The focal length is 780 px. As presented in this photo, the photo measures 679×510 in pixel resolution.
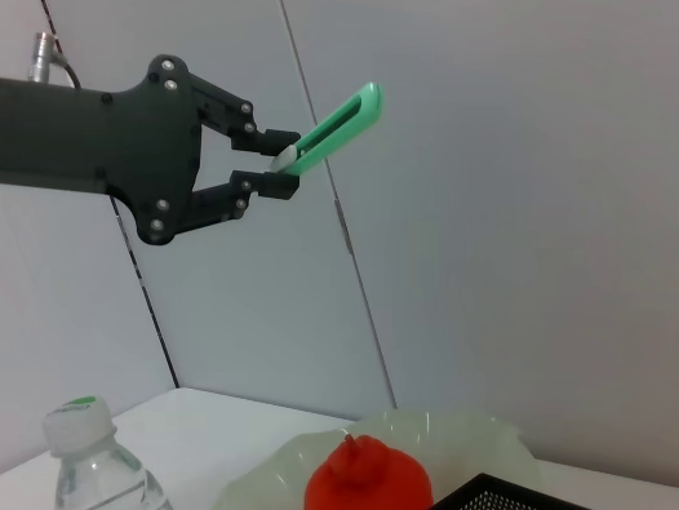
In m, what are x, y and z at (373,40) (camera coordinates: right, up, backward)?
(0.025, 0.156, -0.572)

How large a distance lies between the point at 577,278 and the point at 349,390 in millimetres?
294

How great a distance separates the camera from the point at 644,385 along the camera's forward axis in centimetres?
50.1

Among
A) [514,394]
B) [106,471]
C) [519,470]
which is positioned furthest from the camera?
[514,394]

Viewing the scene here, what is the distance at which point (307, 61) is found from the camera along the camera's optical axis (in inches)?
24.87

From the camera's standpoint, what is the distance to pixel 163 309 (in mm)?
973

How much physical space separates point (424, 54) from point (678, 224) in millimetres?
204

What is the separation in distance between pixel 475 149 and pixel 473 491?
10.20 inches

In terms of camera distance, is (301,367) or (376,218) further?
(301,367)

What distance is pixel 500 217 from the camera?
540mm

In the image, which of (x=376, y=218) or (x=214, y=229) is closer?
(x=376, y=218)

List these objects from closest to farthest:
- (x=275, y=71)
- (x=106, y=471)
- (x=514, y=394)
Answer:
(x=106, y=471), (x=514, y=394), (x=275, y=71)

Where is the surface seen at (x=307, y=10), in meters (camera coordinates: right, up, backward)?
(-0.024, 0.189, -0.612)

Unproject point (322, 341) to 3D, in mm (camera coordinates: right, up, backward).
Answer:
(-17, -83, -745)

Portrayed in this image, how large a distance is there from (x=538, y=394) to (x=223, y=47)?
40.4 cm

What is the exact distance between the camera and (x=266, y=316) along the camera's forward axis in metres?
0.801

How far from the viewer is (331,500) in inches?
19.85

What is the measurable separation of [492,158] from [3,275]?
609mm

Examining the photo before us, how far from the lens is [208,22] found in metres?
0.709

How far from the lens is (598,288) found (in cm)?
50.2

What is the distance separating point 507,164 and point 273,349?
379 millimetres

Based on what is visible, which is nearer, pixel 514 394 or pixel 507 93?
pixel 507 93

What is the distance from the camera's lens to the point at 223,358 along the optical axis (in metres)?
0.899
